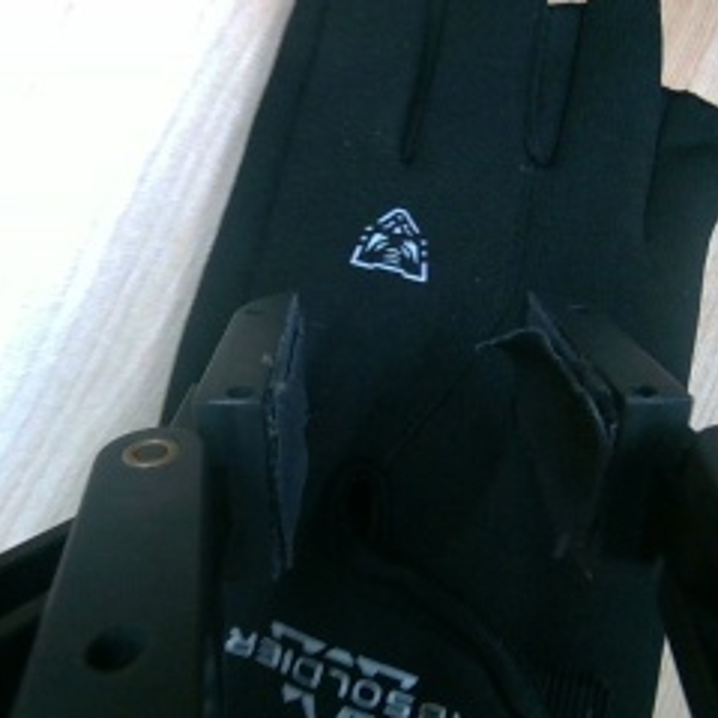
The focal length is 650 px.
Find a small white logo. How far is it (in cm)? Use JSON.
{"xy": [393, 246], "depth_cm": 11.6}
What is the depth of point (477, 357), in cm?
11.4
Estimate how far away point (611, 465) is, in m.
0.08
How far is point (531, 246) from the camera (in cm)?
12.3
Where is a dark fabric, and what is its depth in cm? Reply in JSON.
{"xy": [480, 169], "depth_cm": 12.5}
